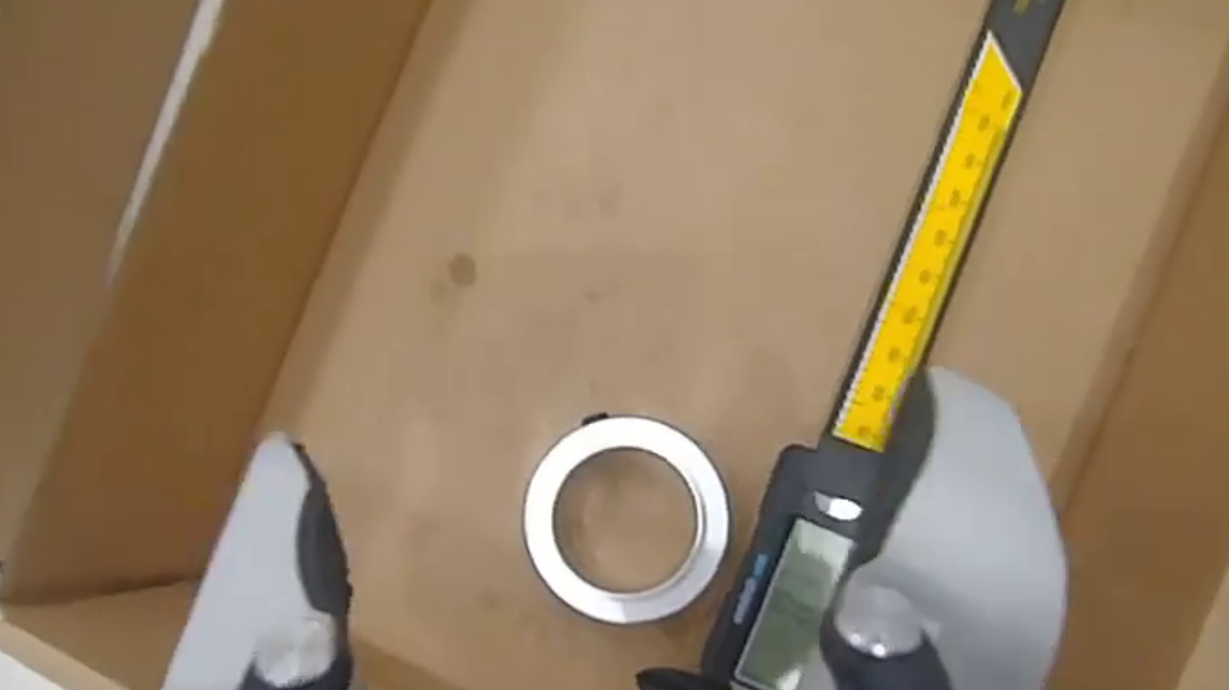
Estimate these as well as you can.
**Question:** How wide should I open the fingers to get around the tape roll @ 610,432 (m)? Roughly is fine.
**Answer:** Something like 0.05m.

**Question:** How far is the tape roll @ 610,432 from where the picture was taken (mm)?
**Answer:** Roughly 208mm.

